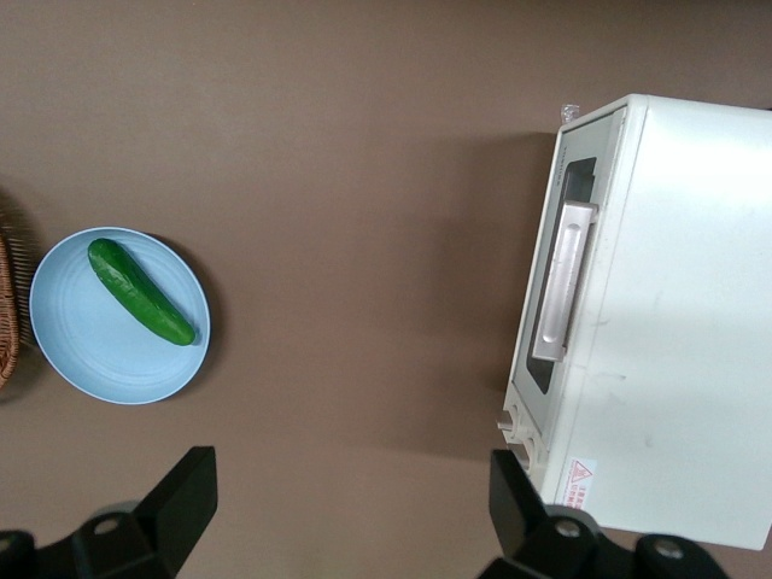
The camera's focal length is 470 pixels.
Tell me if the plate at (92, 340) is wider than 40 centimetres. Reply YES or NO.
NO
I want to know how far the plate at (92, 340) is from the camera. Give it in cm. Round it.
Estimated at 59 centimetres.
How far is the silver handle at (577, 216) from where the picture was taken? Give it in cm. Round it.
Looks like 37 centimetres.
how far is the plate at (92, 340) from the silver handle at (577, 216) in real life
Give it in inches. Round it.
Somewhere around 23 inches.
